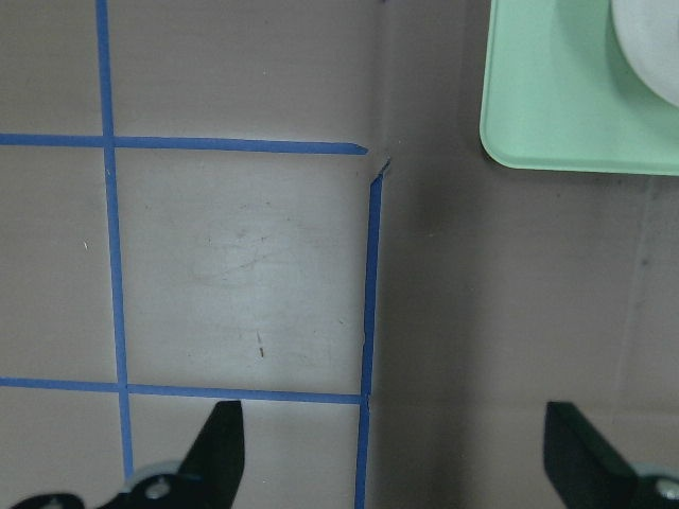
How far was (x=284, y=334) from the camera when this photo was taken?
47.5cm

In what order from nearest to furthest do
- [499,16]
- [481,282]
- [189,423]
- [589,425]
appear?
[589,425], [499,16], [481,282], [189,423]

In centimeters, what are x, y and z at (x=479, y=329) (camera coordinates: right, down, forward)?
(12.3, 7.1, 46.8)

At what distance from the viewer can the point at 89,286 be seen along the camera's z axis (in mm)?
471

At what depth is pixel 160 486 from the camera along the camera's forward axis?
0.095 meters

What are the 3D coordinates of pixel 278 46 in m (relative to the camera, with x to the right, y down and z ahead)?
(-0.060, -0.177, 0.421)

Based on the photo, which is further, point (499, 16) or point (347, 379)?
point (347, 379)

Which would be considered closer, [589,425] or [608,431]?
[589,425]

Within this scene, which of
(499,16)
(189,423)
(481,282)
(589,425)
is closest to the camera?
(589,425)

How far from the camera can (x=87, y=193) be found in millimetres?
452

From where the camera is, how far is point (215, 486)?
4.16 inches

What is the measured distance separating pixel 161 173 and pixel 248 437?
0.888 ft

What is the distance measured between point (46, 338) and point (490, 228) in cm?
43.9

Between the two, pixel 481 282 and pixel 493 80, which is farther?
pixel 481 282

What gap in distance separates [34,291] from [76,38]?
23.6 centimetres

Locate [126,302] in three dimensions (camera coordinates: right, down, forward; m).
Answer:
(-0.212, 0.046, 0.473)

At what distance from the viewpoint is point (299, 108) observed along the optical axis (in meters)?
0.431

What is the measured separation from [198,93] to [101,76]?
86mm

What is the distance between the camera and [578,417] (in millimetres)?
132

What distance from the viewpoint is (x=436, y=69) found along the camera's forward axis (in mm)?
421

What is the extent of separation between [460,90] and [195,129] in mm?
233

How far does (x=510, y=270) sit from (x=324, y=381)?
0.206 metres

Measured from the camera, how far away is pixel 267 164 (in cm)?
44.2
